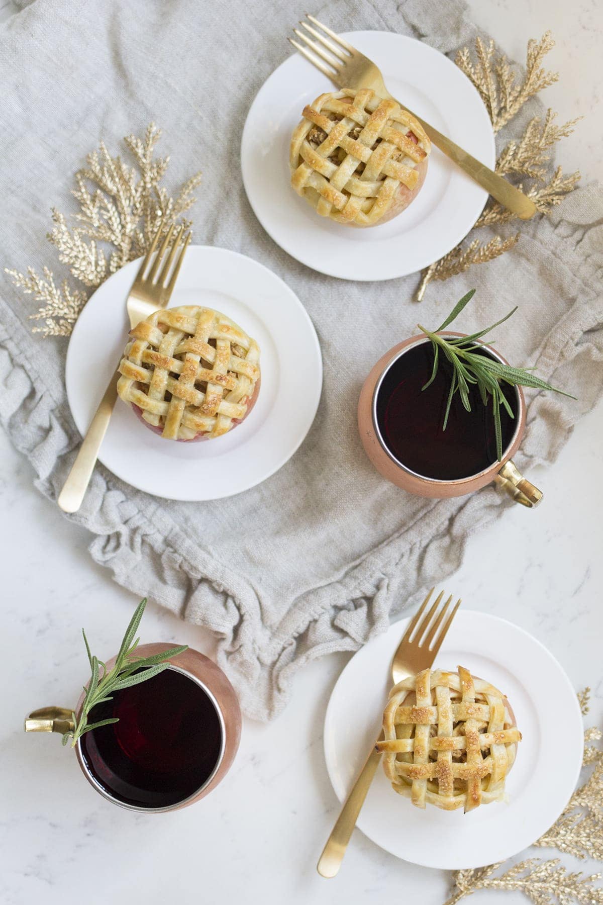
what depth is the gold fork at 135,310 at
Around 67.9 cm.
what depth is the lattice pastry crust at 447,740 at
Around 62.9 cm.
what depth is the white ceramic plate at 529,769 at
Around 68.4 cm.
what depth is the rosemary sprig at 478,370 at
Around 62.1 cm.
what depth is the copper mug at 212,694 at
Around 62.2 cm.
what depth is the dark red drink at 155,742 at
Around 64.3 cm.
